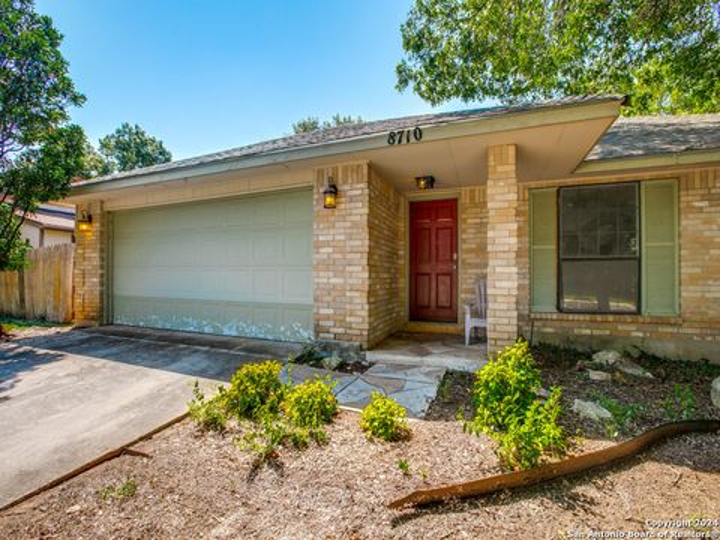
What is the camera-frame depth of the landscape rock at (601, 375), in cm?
363.1
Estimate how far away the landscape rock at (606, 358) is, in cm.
416.8
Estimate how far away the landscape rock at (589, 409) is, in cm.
274.6
